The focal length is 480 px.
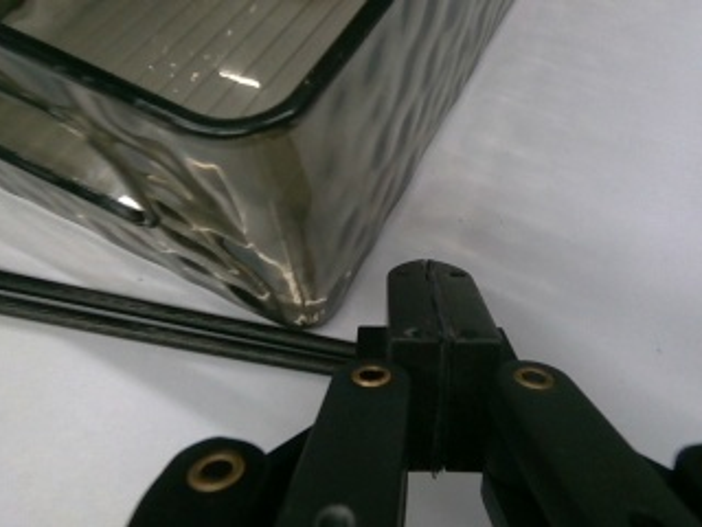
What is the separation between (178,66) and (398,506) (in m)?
0.175

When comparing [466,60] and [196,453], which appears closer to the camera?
[196,453]

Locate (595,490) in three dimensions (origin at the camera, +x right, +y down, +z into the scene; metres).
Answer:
(0.025, 0.023, 0.047)

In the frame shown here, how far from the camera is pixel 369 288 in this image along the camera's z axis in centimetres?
13.3

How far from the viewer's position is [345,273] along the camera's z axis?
121 millimetres

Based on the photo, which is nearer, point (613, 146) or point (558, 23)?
point (613, 146)

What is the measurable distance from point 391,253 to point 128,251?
2.98 inches

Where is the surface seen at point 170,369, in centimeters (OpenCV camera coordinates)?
(-4.5, 2.7, 12.3)

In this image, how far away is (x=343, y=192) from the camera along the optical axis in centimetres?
9.4

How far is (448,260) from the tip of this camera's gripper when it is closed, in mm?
29

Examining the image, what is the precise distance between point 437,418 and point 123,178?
0.227ft

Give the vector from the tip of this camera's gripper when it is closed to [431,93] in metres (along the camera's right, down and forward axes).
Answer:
(0.006, -0.051, 0.013)

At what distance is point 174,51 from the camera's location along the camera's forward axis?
18.0 centimetres

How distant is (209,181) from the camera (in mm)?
73

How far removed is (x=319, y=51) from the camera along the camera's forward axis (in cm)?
17.9

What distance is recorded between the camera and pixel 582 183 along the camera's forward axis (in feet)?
0.478

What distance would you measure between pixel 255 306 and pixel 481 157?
0.090 metres

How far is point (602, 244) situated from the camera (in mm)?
136

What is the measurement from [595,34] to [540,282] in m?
0.109

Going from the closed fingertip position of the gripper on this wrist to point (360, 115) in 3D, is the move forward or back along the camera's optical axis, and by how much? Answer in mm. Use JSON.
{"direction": "back", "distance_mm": 28}

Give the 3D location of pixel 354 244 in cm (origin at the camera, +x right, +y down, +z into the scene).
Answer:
(0.1, -0.5, 11.8)

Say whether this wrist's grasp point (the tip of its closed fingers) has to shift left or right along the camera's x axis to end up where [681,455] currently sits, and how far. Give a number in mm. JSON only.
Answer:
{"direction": "right", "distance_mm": 23}

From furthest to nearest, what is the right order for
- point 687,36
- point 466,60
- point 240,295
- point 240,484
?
1. point 687,36
2. point 466,60
3. point 240,295
4. point 240,484

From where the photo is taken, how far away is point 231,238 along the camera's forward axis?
0.292 feet

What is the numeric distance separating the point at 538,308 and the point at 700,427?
0.047 meters

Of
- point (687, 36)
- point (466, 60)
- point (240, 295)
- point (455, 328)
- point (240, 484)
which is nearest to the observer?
point (240, 484)
